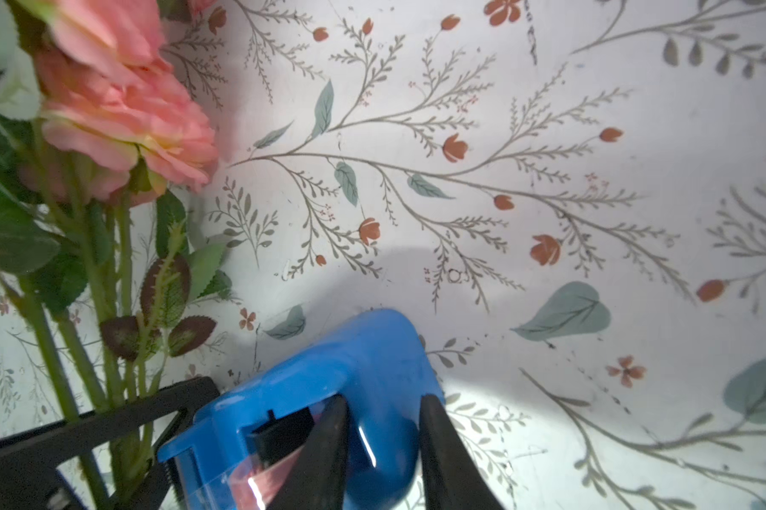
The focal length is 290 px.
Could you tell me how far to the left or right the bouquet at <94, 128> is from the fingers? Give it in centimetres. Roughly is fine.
11 to the left
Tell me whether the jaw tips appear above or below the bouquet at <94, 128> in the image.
below
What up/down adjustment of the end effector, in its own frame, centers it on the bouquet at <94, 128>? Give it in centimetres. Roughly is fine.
8 up
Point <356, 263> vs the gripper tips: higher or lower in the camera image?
higher
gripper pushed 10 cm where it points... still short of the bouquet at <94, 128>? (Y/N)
N
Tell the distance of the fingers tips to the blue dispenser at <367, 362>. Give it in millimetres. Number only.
16
